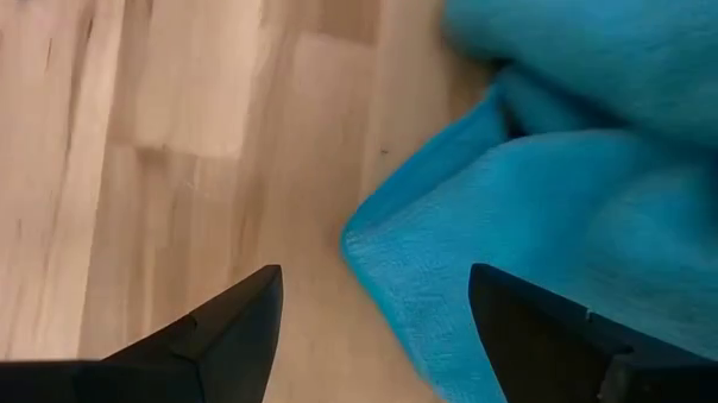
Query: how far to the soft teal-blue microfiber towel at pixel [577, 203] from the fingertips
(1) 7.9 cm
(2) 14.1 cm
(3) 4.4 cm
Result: 1
